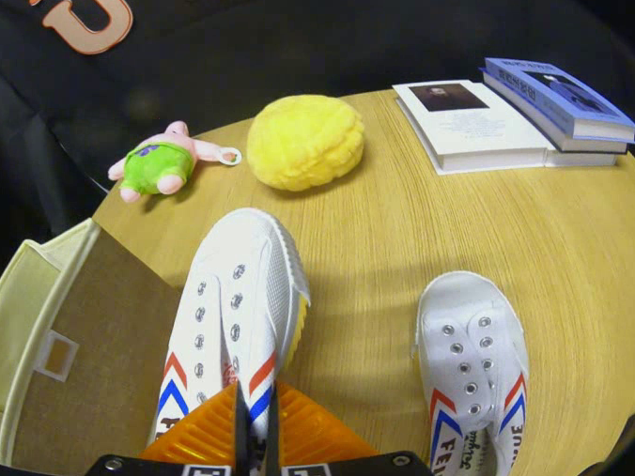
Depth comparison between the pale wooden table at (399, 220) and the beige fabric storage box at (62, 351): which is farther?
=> the pale wooden table
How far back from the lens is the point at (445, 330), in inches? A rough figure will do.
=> ~8 inches
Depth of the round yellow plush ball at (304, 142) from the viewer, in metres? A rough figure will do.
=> ~0.35 metres
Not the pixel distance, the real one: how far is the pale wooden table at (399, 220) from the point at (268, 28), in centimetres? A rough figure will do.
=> ~61 centimetres
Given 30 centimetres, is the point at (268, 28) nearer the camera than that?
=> nope
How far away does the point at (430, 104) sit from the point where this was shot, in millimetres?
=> ~437 millimetres
